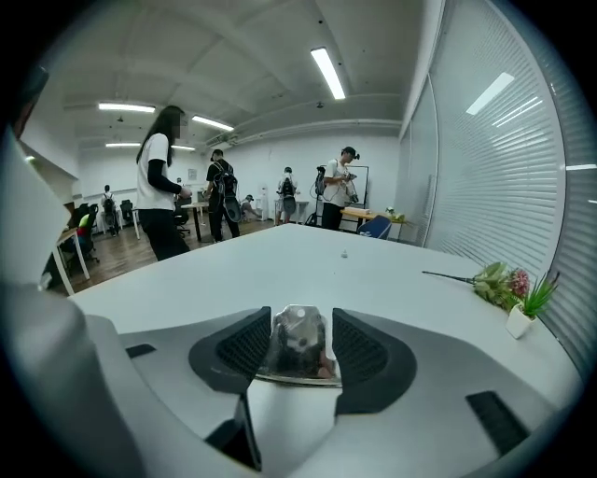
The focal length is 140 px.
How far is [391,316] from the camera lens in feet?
0.587

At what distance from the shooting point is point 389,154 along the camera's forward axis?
272.9 centimetres

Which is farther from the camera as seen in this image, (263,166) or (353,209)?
(263,166)

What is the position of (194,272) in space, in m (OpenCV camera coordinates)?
(-0.235, 0.068, 0.265)

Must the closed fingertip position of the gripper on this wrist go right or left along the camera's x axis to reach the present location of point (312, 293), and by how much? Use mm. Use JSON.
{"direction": "right", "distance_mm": 28}

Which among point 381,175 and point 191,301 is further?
point 381,175

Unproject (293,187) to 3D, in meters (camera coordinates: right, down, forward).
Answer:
(-0.186, -1.326, 3.330)

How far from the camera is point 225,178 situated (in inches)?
80.98

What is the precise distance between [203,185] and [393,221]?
769.5cm

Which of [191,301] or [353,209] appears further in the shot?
[353,209]

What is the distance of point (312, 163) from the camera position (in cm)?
370.1

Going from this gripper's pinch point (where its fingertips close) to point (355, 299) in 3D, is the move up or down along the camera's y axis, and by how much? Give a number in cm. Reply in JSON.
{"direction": "down", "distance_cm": 4.6}

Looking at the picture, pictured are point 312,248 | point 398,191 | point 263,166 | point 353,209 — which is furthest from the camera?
point 263,166

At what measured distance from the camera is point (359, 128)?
2.887m

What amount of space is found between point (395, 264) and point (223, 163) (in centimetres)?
270.8

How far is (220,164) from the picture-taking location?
2.005 meters

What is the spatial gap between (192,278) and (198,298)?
7.2 cm

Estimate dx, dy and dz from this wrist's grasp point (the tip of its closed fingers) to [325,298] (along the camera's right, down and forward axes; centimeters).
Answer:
(4.7, 4.3, 12.0)

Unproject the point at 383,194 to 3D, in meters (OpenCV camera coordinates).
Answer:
(1.969, -1.109, 2.993)

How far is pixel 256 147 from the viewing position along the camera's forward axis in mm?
4397

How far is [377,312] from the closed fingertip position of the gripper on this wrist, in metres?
0.163

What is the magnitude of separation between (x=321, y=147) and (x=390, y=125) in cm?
183.8

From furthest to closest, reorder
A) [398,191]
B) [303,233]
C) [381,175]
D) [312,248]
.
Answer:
[381,175] > [398,191] > [303,233] > [312,248]

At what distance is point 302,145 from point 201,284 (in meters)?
4.520

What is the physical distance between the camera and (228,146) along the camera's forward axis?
480.1 centimetres

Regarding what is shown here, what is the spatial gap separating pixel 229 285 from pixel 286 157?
15.229 feet

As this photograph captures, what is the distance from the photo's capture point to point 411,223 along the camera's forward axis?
58.93 inches
